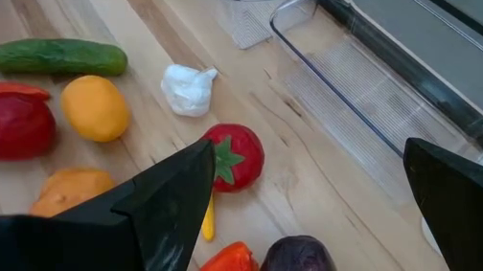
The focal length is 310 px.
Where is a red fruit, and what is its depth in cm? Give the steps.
Position in the image: (238, 149)
Opposite edges: (229, 123), (242, 189)
Apparent span = sqrt((242 - 229)^2 + (189 - 123)^2) = 67 px
True span ≈ 6.1 cm
Depth = focal length * true span / apparent span = 310 * 6.1 / 67 = 28.2 cm
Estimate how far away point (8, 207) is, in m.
0.300
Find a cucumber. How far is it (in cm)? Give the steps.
Position in the image: (30, 56)
Opposite edges: (51, 72), (52, 39)
Apparent span = sqrt((52 - 51)^2 + (72 - 39)^2) = 33 px
True span ≈ 3.9 cm
Depth = focal length * true span / apparent span = 310 * 3.9 / 33 = 36.6 cm
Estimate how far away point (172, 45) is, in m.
0.414
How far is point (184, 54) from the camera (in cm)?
40.9
